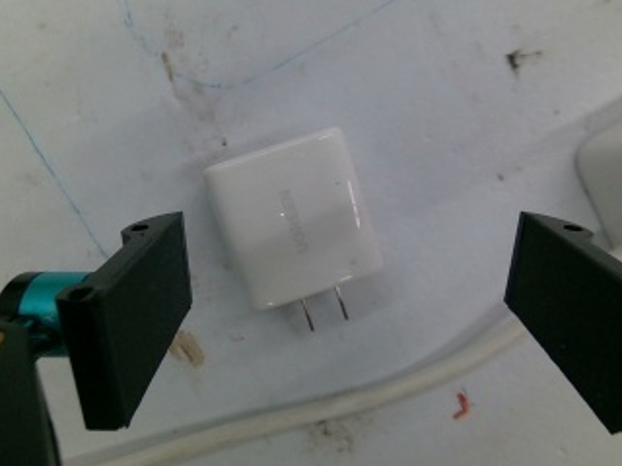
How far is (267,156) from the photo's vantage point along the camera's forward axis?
0.14 m

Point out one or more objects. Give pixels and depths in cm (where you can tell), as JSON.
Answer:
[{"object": "small white two-prong charger", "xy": [292, 228], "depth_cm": 14.6}, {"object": "cable", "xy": [337, 402]}]

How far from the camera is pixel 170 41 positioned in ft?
0.49

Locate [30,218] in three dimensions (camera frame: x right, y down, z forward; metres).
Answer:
(-0.104, -0.005, 0.154)

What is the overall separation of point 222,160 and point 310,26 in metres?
0.06

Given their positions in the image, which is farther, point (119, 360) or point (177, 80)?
point (177, 80)

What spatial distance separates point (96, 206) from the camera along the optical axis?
0.15 metres

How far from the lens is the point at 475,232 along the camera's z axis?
0.532 feet

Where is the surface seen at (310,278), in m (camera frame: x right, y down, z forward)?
(0.000, 0.016, 0.149)

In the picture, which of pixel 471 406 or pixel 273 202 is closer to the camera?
pixel 273 202

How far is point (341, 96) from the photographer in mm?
155

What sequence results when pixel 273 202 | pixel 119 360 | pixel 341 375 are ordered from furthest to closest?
1. pixel 341 375
2. pixel 273 202
3. pixel 119 360

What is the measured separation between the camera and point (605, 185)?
0.15 metres

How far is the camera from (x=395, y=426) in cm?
16.9

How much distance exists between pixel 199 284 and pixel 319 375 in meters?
0.06

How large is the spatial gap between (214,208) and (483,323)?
0.11 m

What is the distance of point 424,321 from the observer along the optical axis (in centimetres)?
16.5

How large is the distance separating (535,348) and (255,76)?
0.501 feet
